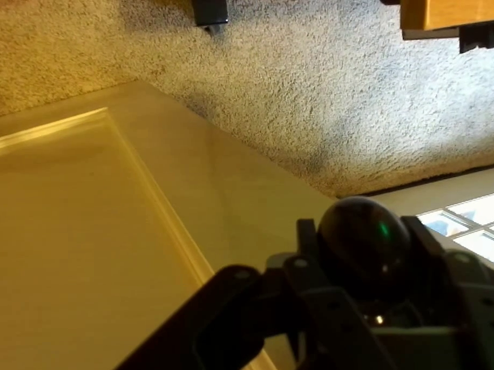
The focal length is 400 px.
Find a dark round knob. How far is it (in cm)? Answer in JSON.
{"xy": [364, 239], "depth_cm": 14.1}
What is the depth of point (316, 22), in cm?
109.9
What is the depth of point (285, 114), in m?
1.160
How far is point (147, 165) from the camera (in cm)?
43.1
